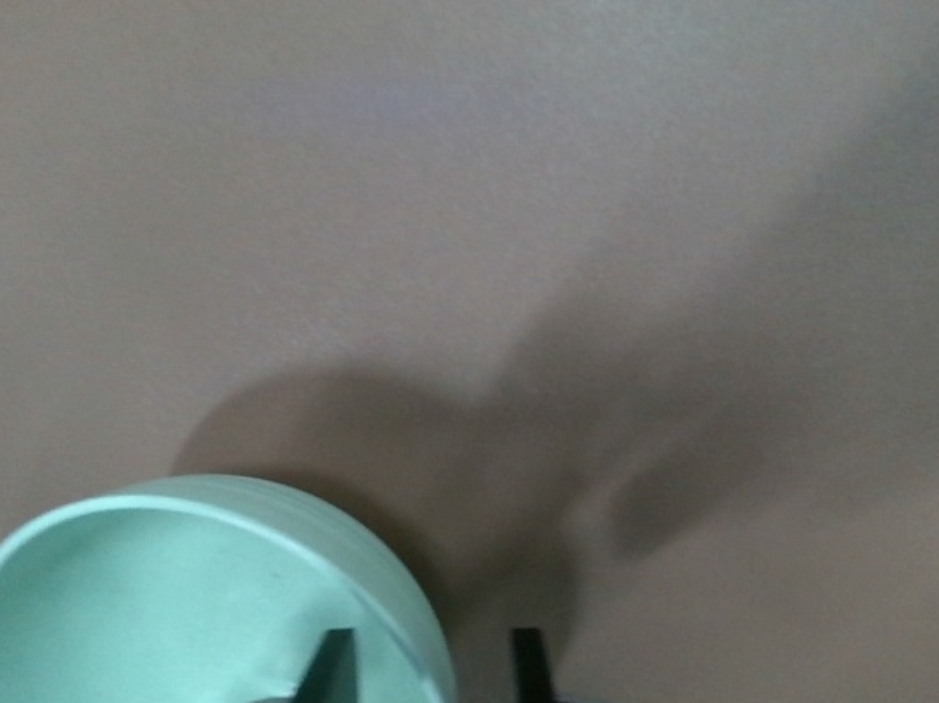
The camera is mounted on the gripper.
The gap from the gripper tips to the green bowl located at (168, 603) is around 0.08 m.
